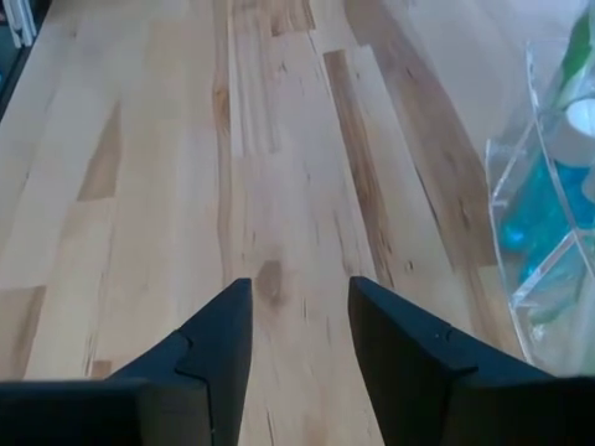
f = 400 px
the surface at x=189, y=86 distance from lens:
35.7 cm
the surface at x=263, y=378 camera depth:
21.5 cm
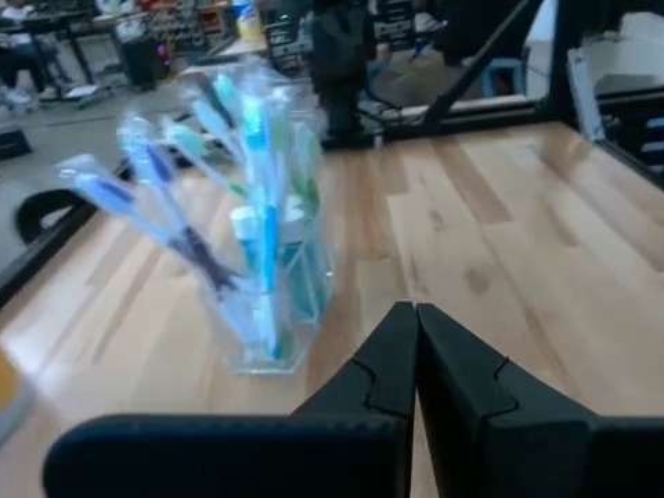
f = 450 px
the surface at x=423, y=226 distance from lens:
47.6 cm
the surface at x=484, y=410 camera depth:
5.9 cm
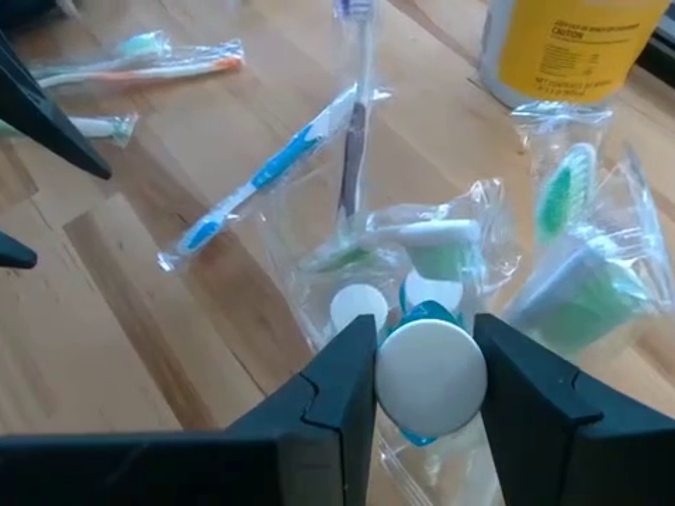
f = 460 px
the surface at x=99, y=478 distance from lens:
3.8 cm
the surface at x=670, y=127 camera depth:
29.8 cm
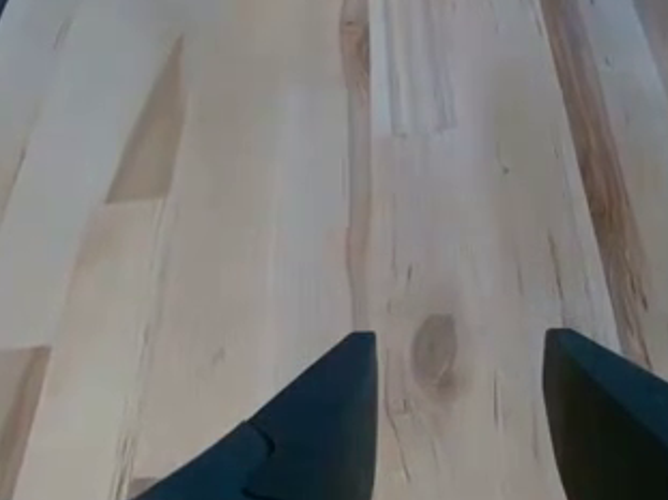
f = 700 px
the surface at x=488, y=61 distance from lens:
31.9 cm
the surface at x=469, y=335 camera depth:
24.7 cm
